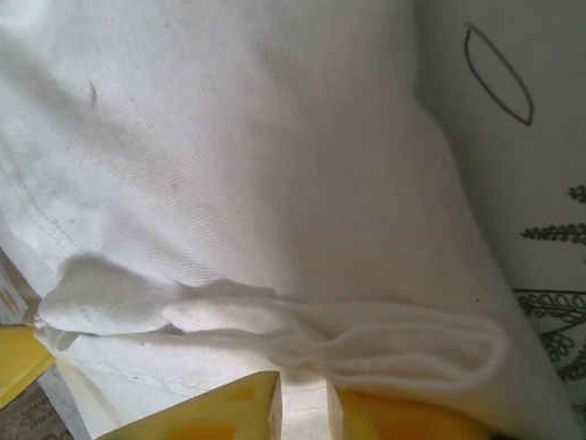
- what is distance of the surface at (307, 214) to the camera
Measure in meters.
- I'd say 0.083 meters.
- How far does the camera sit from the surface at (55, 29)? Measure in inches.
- Close to 4.5 inches.
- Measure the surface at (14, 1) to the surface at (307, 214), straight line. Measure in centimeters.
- Straight line: 10.5 centimeters.
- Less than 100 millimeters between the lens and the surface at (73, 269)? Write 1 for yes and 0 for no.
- 0
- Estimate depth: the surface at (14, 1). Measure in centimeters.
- The surface at (14, 1) sits about 12.1 centimeters away.
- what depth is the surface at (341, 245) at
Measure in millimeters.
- Depth: 80 millimeters.
